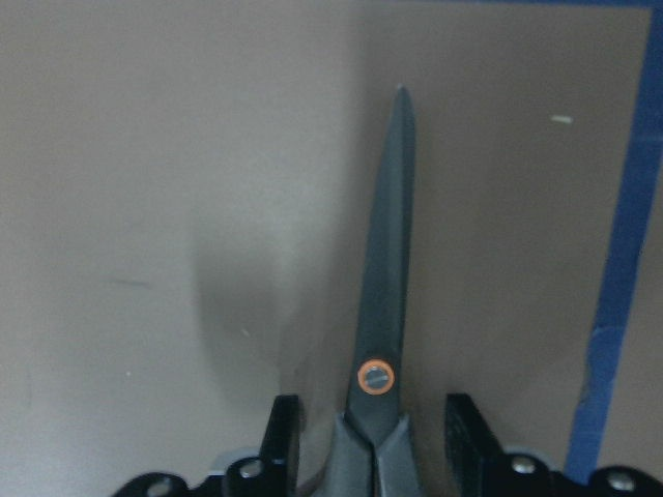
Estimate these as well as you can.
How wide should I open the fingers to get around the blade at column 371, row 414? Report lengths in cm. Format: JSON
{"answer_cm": 1.2}
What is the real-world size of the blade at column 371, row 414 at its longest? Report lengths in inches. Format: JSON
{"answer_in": 3.8}
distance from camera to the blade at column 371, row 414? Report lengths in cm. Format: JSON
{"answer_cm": 14.4}
